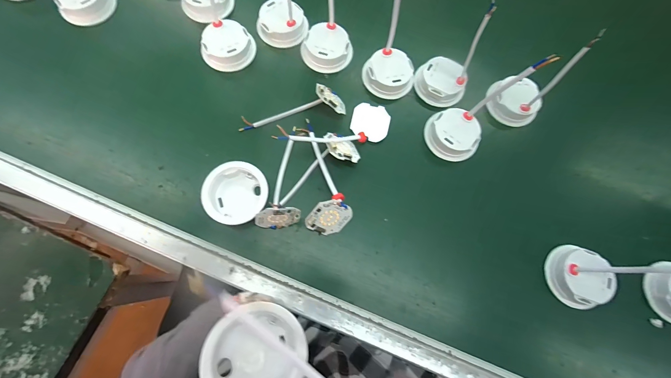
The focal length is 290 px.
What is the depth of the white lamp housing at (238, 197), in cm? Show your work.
Opposite edges: (200, 192), (268, 192)
Real span ≈ 8.1 cm
Span in the image = 268 − 200 = 68 px
Depth = focal length × real span ÷ span in the image = 290 × 8.1 ÷ 68 = 34.5 cm
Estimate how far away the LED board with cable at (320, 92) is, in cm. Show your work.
Opposite edges: (241, 116), (342, 100)
Real span ≈ 13.0 cm
Span in the image = √((342 − 241)² + (116 − 100)²) = 102 px
Depth = focal length × real span ÷ span in the image = 290 × 13.0 ÷ 102 = 37.0 cm
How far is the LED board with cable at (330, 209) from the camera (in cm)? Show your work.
Opposite edges: (315, 142), (308, 229)
Real span ≈ 10.2 cm
Span in the image = √((315 − 308)² + (229 − 142)²) = 87 px
Depth = focal length × real span ÷ span in the image = 290 × 10.2 ÷ 87 = 34.0 cm
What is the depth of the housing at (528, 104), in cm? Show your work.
Opposite edges: (485, 93), (602, 35)
Real span ≈ 15.5 cm
Span in the image = √((602 − 485)² + (93 − 35)²) = 131 px
Depth = focal length × real span ÷ span in the image = 290 × 15.5 ÷ 131 = 34.3 cm
